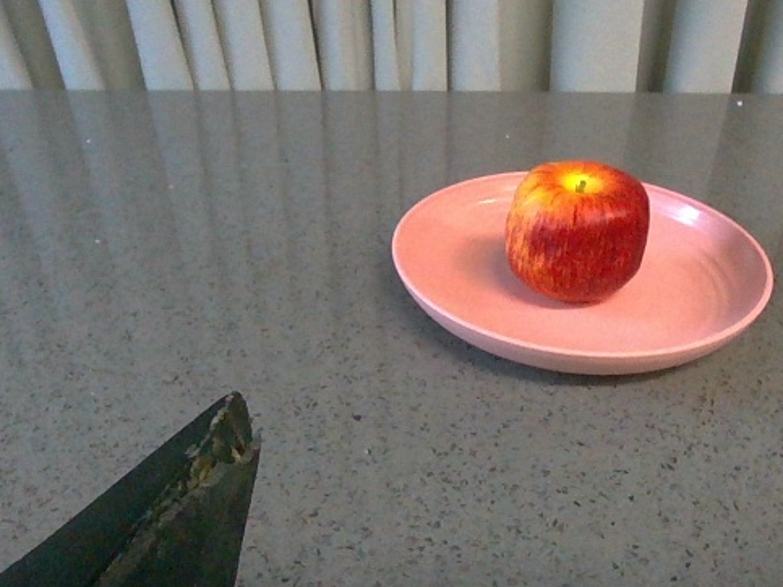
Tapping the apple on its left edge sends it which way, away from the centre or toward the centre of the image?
Away from the centre

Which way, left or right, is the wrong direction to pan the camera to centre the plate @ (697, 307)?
Left

